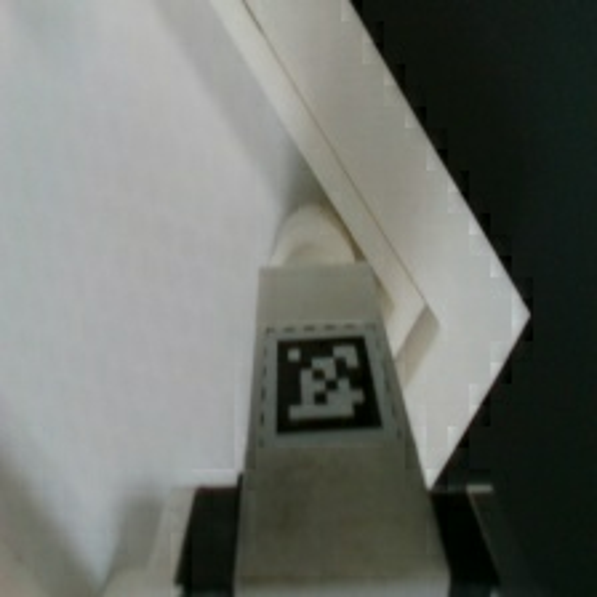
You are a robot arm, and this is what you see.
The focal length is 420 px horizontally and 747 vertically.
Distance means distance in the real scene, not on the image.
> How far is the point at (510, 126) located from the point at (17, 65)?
0.177 metres
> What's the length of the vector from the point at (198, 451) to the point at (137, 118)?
0.075 metres
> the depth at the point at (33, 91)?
0.152 metres
